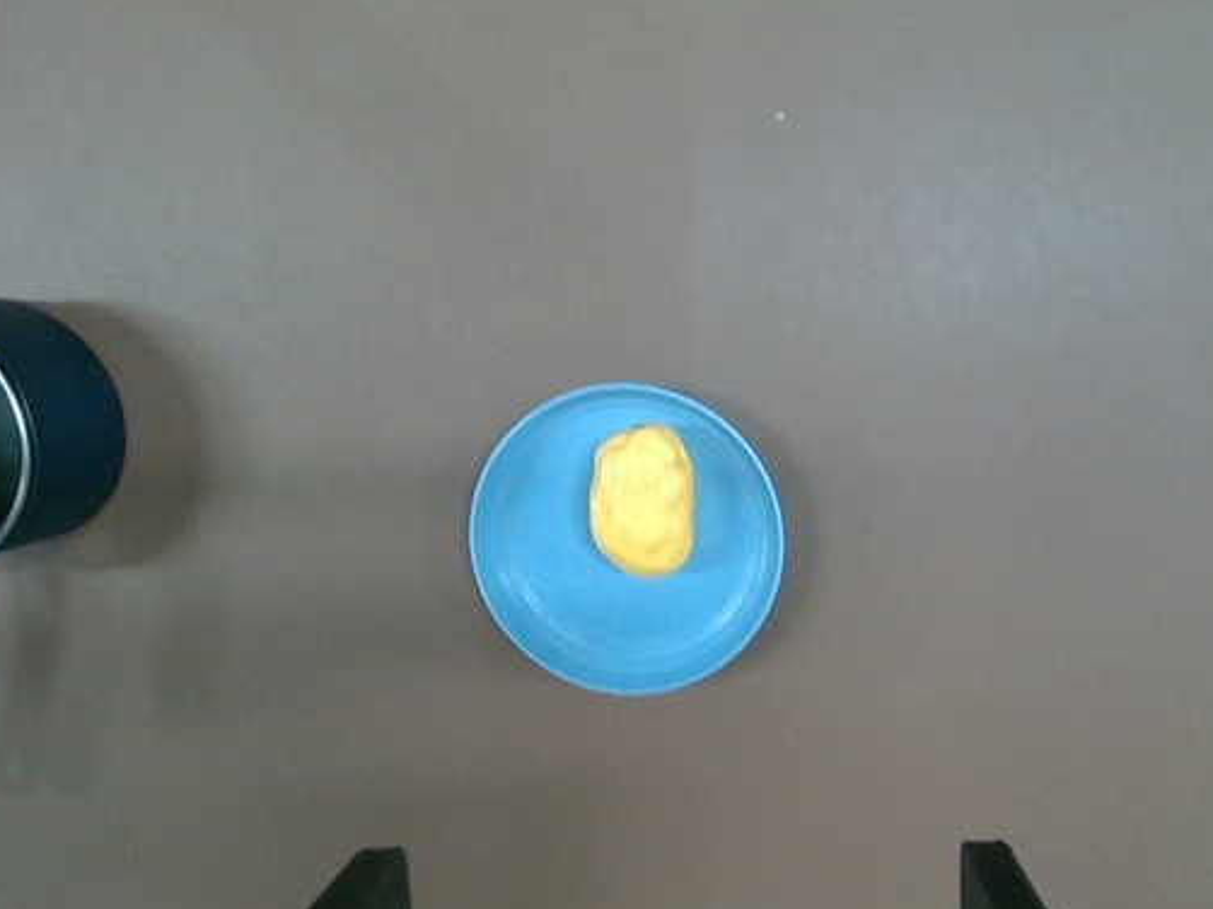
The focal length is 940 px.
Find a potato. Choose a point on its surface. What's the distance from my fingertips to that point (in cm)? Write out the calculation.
Where the fingertips would meet: at (686, 859), depth: about 16.4 cm
Potato: at (643, 506), depth: about 54.3 cm
Forward = object depth - fingertip depth = 54.3 - 16.4 = 37.9 cm
Right of the fingertips: about -4.9 cm
Down from the fingertips: about -6.7 cm
Total distance = sqrt(forward^2 + right^2 + down^2) = sqrt(37.9^2 + (-4.9)^2 + (-6.7)^2) = 38.8 cm
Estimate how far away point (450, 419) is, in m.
0.60
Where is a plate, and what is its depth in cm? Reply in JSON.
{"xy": [721, 600], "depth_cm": 59.8}
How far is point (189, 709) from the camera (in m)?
0.65
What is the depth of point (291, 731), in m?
0.65
